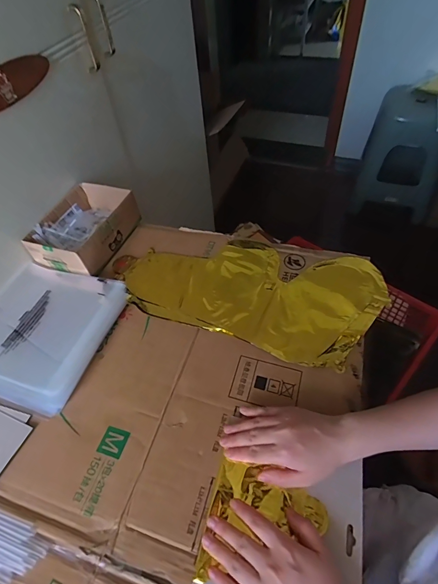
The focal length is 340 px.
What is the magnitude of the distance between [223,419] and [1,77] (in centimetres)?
58.8

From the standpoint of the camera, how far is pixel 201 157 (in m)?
1.37

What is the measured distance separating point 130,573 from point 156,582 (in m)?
0.03

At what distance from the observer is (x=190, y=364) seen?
1.648ft

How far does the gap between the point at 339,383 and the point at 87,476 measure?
1.147ft

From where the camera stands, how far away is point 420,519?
474 millimetres

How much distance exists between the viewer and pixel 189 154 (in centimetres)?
134.0

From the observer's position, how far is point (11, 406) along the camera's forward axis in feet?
1.57

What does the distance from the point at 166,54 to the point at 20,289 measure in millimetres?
896

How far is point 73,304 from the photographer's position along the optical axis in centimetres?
56.9

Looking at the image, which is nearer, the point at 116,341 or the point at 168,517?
the point at 168,517

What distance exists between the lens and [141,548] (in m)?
0.37

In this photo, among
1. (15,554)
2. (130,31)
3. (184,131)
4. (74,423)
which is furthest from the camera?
(184,131)

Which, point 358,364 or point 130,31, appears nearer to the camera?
point 358,364

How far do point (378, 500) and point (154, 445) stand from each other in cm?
35.8

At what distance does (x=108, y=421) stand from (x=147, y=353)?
0.354 feet

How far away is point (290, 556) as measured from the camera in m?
0.33

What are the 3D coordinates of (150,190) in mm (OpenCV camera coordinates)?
(-281, -418, 1403)

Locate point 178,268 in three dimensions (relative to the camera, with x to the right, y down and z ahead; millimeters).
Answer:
(-72, -42, 615)

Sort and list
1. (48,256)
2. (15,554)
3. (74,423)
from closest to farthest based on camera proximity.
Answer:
(15,554) → (74,423) → (48,256)

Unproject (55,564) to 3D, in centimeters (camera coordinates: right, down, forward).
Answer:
(-17.6, 29.3, 36.8)

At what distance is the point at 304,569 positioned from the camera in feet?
1.08

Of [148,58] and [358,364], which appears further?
[148,58]
